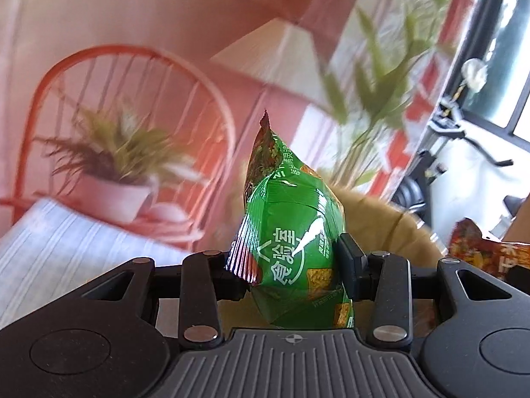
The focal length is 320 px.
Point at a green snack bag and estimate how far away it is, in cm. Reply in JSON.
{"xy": [282, 253], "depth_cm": 11.3}
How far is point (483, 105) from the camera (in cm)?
172.5
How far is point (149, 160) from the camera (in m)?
0.55
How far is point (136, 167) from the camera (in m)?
0.54
